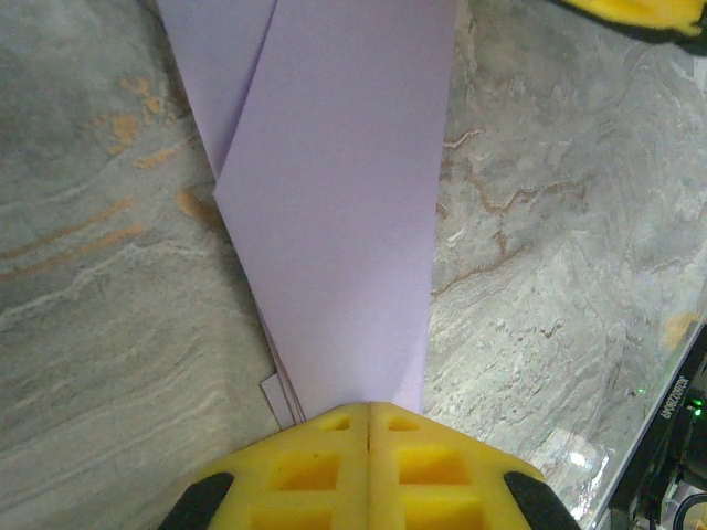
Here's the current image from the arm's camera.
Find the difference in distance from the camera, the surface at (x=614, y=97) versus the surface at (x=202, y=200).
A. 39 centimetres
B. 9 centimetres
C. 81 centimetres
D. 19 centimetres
B
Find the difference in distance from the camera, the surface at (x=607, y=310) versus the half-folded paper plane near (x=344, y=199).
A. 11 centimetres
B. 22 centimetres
A
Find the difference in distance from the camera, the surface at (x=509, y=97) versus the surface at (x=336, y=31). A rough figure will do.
4 centimetres
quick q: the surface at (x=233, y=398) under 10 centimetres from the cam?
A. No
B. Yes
B
